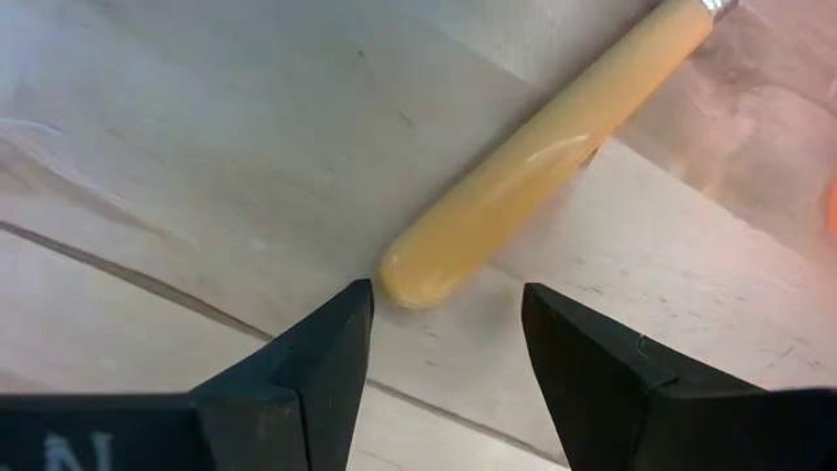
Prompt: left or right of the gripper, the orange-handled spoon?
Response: Should be right.

